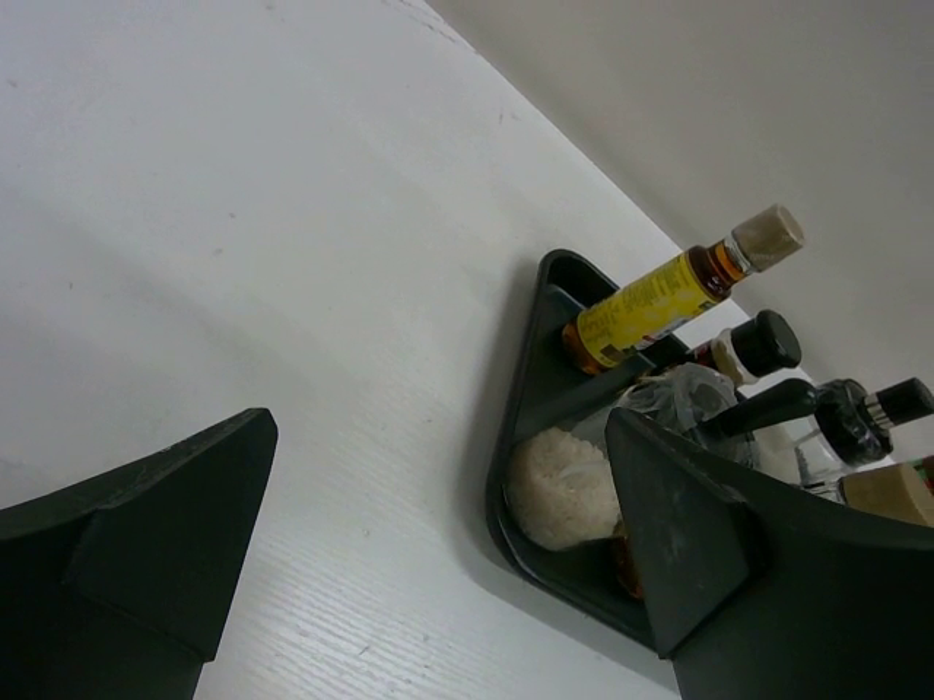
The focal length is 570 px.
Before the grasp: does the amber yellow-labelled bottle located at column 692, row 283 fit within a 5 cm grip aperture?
Yes.
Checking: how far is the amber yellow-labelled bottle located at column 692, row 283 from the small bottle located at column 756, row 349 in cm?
7.0 cm.
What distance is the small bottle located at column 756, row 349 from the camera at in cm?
35.1 cm.
